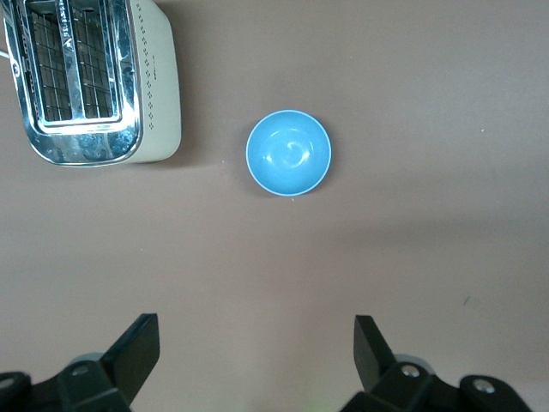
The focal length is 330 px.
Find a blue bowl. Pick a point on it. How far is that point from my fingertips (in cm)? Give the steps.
Where the fingertips would meet: pixel (256, 335), depth ≈ 16.4 cm
Blue bowl: pixel (288, 149), depth ≈ 55.6 cm
Forward = object depth - fingertip depth = 55.6 - 16.4 = 39.2 cm
Right of the fingertips ≈ 2.9 cm
Down from the fingertips ≈ -16.2 cm
Distance = √(forward² + right² + down²) = √(39.2² + 2.9² + (-16.2)²) = 42.5 cm
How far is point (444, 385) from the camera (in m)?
0.108
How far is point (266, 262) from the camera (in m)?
0.608
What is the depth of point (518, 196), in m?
0.569
